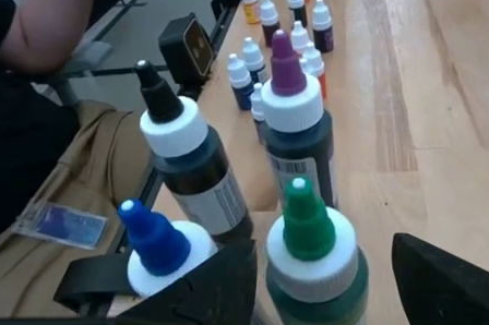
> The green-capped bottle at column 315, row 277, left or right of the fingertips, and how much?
Left 0.4 cm.
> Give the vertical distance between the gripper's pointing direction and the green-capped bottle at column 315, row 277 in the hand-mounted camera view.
Down 0.5 cm.
